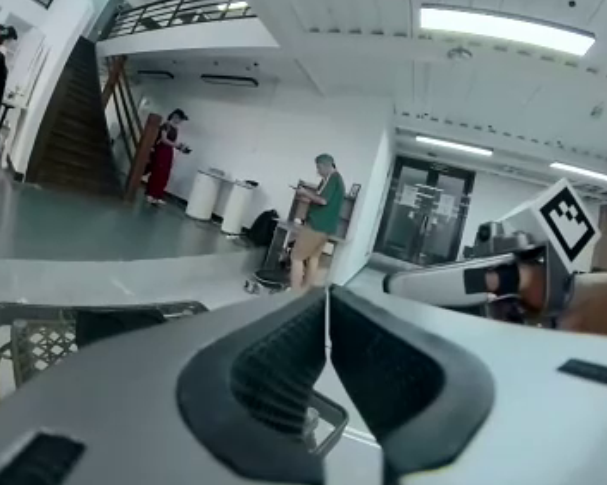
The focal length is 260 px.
I want the one farther from the camera, pixel x=179, y=67 or pixel x=112, y=157.
Pixel x=179, y=67.
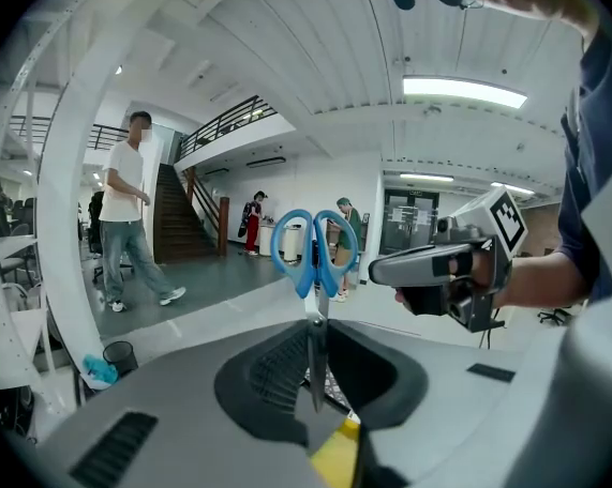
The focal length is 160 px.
I want the one farther from the camera, pixel x=375, y=96 or pixel x=391, y=153.
Pixel x=391, y=153.
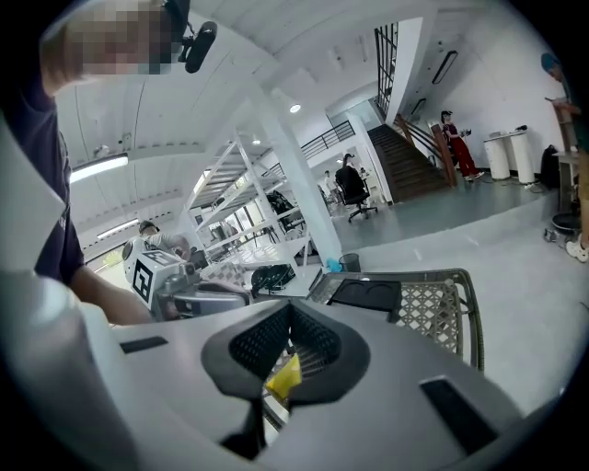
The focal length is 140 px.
I want the one farther from the camera, pixel x=346, y=286 or pixel x=343, y=264.
Pixel x=343, y=264.
